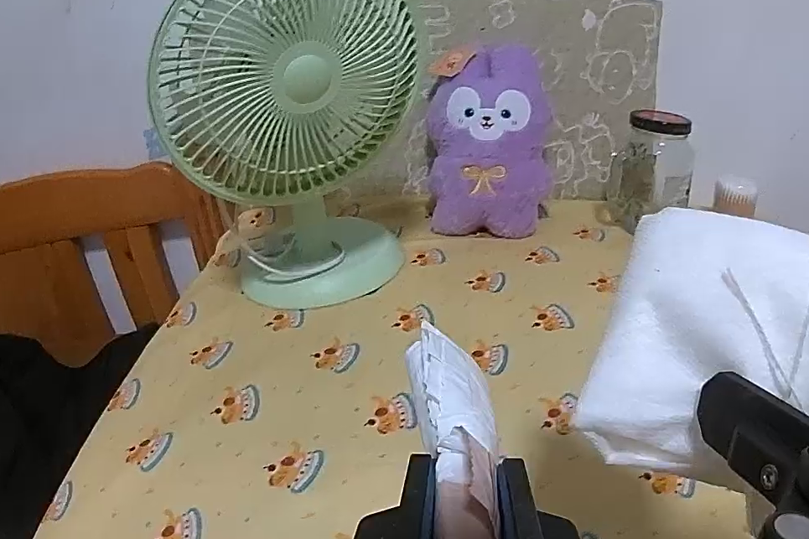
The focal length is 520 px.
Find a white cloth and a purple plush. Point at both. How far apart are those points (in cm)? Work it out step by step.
White cloth: pixel (694, 278), depth ≈ 12.3 cm
Purple plush: pixel (489, 116), depth ≈ 51.6 cm
Difference across the image ≈ 22.3 cm
Depth difference = 51.6 - 12.3 = 39.3 cm
Total distance = √(difference across the image² + depth difference²) = √(22.3² + 39.3²) = 45.2 cm
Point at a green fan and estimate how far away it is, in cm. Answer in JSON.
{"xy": [284, 70], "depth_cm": 30.2}
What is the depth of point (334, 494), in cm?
29.1
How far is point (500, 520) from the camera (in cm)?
9.9
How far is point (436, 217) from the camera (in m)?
0.569
